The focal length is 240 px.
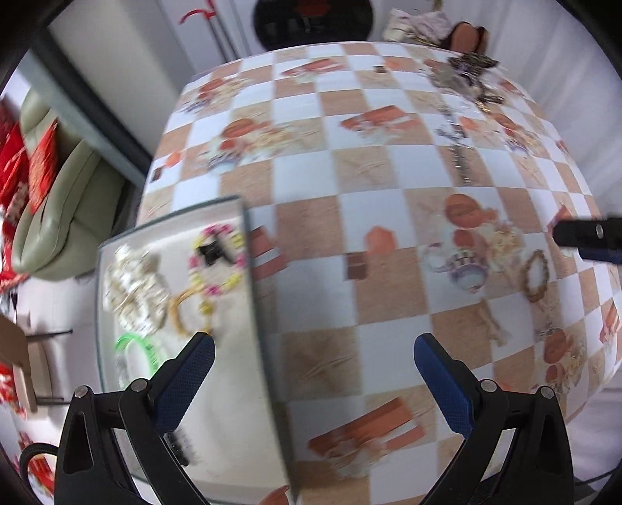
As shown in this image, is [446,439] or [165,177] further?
[165,177]

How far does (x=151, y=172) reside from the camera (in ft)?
0.917

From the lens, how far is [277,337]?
0.662ft

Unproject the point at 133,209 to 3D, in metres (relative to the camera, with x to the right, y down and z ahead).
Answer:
(-0.950, -0.292, 0.977)

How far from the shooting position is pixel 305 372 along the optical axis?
191mm

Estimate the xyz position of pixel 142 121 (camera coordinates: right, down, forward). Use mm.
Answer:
(-669, -564, 634)

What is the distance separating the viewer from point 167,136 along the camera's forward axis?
30.0cm

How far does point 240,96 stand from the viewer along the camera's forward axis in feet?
0.998

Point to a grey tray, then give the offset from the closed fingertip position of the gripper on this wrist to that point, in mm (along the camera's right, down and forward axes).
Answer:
(237, 392), offset (-68, 80, 55)

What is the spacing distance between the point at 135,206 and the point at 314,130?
1.185m

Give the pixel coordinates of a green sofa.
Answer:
(70, 202)

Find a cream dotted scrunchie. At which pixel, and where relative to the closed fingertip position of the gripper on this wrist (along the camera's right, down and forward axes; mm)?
(132,288), offset (-181, -12, 59)

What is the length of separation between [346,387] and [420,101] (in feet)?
1.243

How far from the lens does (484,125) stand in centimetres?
24.8

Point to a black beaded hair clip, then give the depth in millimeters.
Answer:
[181, 447], 169 millimeters

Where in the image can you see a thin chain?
(459,155)

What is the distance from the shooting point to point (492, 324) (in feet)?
0.592

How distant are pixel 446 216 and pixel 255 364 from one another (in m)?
0.233

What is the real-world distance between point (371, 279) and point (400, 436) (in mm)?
150

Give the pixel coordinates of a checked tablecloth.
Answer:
[350, 187]

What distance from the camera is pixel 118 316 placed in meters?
0.185

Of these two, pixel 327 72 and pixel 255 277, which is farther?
pixel 327 72

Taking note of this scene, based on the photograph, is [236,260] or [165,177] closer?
[236,260]
